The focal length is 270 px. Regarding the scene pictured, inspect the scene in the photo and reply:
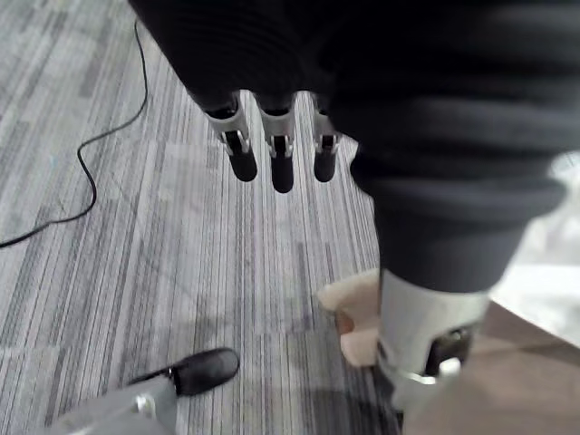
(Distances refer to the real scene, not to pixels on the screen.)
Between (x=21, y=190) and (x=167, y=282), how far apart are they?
0.368 meters

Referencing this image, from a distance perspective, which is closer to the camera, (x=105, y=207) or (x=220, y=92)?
(x=220, y=92)

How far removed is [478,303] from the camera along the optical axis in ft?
0.190

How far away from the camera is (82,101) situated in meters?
0.693

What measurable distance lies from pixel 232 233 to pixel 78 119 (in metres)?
0.477

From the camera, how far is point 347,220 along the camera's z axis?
0.739m

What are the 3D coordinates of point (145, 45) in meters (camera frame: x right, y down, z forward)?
(-0.453, -0.532, 0.808)

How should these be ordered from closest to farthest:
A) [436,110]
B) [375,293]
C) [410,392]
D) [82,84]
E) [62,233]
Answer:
[436,110]
[410,392]
[375,293]
[62,233]
[82,84]

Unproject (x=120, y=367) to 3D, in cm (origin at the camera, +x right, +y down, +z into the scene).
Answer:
(-32.7, 26.0, 50.0)

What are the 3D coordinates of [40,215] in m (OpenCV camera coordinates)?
(-0.537, -0.021, 0.566)

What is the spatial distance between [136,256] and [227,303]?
0.215 meters

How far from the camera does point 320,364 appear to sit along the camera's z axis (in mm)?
580

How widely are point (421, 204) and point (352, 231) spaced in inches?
27.09

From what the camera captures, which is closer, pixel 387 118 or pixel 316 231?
pixel 387 118

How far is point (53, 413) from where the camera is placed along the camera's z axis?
45.2cm

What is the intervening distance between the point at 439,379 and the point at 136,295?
610mm

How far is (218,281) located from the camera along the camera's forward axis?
594mm

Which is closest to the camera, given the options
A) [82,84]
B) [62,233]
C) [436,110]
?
[436,110]

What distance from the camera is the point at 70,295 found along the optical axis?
20.67 inches

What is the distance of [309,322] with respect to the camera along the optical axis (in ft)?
1.995

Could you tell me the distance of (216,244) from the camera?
2.046 feet

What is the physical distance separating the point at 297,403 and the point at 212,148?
628mm

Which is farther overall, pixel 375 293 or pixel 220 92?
pixel 375 293
